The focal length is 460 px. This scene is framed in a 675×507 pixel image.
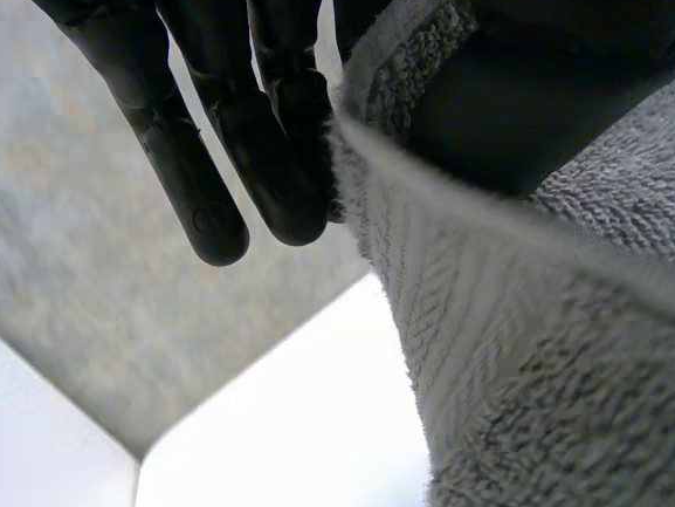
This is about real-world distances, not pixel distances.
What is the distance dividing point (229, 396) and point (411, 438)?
1.103 ft

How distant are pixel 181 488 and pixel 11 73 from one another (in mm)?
550

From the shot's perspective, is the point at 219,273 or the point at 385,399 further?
the point at 219,273

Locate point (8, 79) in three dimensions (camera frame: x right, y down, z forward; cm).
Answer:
(-39.7, -21.1, 56.0)

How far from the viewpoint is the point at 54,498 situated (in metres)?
0.509

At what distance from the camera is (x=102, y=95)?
23.37 inches

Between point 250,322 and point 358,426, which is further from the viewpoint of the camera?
point 250,322

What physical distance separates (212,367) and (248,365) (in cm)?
5.6

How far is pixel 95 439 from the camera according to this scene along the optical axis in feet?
2.124

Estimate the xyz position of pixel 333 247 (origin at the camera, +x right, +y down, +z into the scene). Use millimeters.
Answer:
(-5, -10, 744)

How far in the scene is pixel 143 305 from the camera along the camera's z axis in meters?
0.670

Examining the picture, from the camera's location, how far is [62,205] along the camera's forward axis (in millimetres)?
609

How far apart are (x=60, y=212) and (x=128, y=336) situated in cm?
19.5

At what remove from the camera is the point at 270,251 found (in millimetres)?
712

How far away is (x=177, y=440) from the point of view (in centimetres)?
67.7

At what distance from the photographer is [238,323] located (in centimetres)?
72.1

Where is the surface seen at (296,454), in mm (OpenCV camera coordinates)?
(-46, 228, 521)

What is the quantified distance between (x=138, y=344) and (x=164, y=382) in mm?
72

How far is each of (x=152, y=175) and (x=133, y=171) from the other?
24 mm

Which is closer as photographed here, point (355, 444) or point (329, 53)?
point (355, 444)

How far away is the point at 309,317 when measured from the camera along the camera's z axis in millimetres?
754
